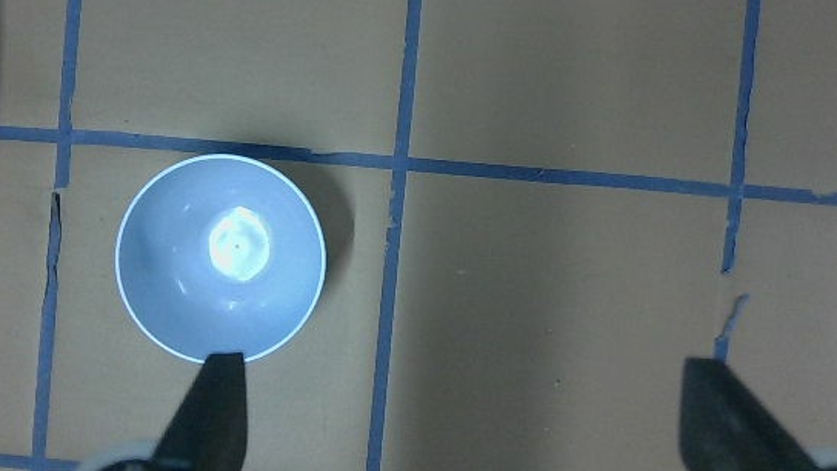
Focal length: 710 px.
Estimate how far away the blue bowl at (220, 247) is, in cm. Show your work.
Real span ~ 13.6 cm
Edge pixels: (115, 263), (324, 252)
Span in the image = sqrt((324 - 115)**2 + (263 - 252)**2) = 209 px
Depth = focal length * real span / span in the image = 710 * 13.6 / 209 = 46.2 cm
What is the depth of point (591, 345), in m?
0.515
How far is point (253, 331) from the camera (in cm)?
48.8
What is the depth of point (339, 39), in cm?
51.3
